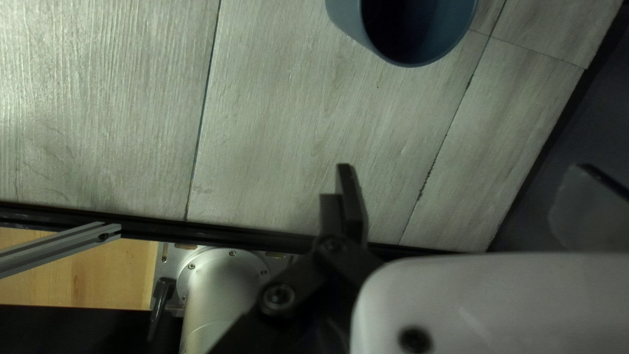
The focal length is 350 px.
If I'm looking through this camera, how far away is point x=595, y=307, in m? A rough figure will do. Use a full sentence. Relative to the camera, point x=595, y=307 sits at a depth of 0.07 metres.
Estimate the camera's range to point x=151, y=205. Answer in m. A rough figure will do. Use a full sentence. Point x=151, y=205 appears at a camera distance of 0.43 metres.
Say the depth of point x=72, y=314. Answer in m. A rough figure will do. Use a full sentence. Point x=72, y=314 has a depth from the camera of 0.49 metres.
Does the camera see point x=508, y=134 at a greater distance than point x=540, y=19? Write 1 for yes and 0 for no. 1
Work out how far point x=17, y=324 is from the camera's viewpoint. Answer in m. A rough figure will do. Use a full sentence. The distance between the camera and point x=17, y=324 comes out to 0.48 metres.
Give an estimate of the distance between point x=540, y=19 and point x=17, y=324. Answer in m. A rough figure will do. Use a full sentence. The distance from point x=540, y=19 to point x=17, y=324 is 0.79 metres.
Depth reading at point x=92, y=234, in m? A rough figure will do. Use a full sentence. The range from the camera to point x=92, y=234 is 0.38 metres.
